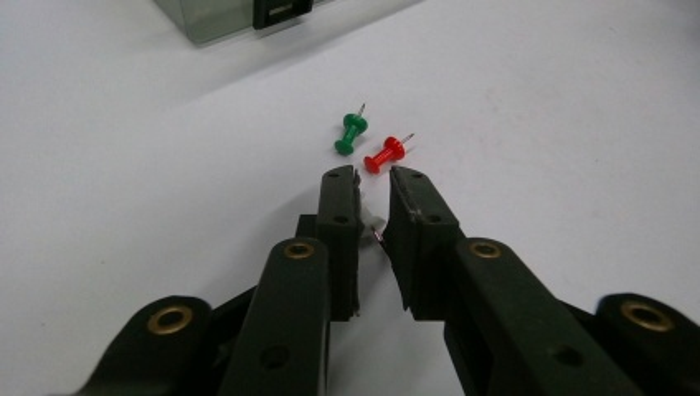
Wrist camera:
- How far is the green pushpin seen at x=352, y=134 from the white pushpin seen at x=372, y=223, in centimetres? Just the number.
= 3.3
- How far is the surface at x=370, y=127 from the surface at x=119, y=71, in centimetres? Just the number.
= 9.0
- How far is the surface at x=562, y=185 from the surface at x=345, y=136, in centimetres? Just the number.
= 8.9
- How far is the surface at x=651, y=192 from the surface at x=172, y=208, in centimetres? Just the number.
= 18.6
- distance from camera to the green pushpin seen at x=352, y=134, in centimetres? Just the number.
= 12.5
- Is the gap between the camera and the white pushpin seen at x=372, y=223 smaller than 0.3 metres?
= Yes
